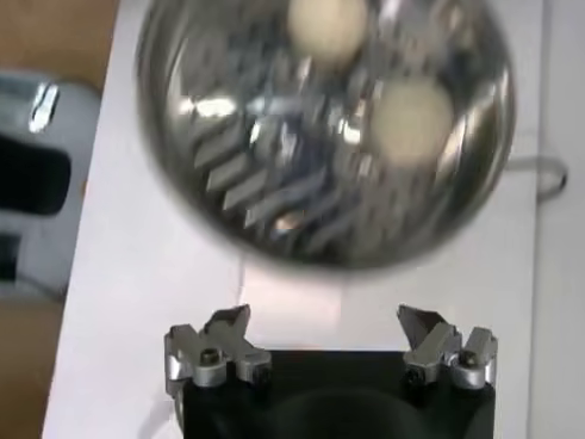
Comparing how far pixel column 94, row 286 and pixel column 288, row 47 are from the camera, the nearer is pixel column 288, row 47.
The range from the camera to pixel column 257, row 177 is 35.7 centimeters.
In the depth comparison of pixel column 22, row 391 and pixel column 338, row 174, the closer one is pixel column 338, row 174.
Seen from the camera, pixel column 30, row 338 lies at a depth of 117.4 centimeters.
